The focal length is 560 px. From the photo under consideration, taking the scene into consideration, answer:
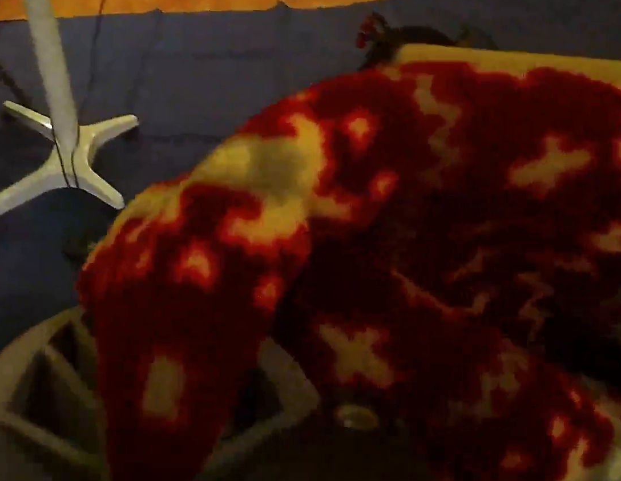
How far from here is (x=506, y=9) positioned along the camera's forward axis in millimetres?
2402

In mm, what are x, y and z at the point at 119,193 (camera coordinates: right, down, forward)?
(-479, -111, 1392)

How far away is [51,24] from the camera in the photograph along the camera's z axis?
45.09 inches

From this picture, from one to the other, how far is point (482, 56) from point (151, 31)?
1714 millimetres

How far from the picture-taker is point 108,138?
5.031 ft

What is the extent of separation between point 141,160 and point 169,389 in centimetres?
155.3

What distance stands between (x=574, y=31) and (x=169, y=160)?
1.737m

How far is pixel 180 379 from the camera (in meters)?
0.085

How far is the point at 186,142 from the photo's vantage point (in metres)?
1.625

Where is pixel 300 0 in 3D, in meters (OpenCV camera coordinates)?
(-0.002, -1.053, 2.420)

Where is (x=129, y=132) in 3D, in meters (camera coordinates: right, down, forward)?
(-0.537, -0.325, 1.644)

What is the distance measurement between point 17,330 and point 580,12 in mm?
2493

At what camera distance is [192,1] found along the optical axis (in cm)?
238.8

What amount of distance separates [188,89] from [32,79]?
0.616 m

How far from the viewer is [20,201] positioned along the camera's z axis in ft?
4.354

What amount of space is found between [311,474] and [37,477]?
35 millimetres

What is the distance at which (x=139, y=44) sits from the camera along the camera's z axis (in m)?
2.051

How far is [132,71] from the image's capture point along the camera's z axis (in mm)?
1907
